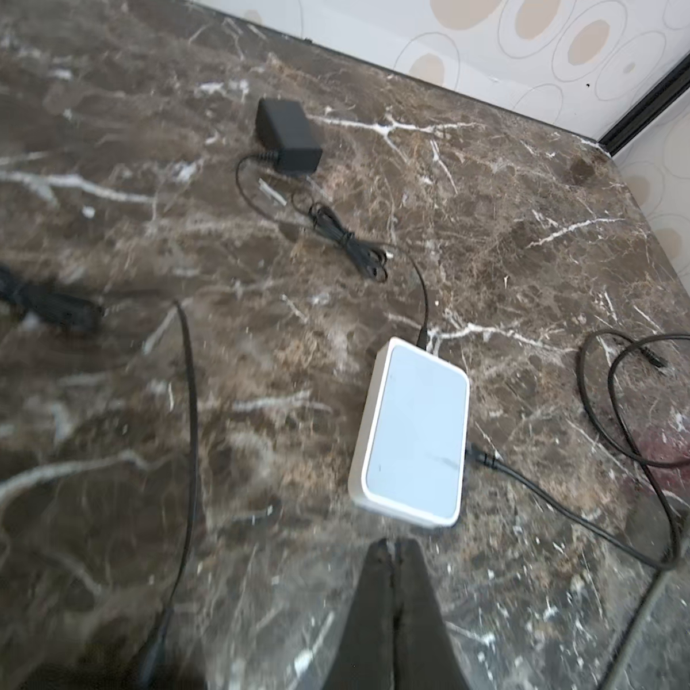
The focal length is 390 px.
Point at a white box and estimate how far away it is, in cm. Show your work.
Position in the image: (409, 451)
Edges: (399, 518), (435, 356)
Span in pixels = sqrt((435 - 399)^2 + (518 - 356)^2) = 166 px
Real span: about 10.6 cm
Distance = focal length * real span / span in pixels = 390 * 10.6 / 166 = 24.9 cm
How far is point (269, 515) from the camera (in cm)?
21.3
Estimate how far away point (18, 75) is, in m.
0.244
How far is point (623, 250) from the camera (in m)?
0.555
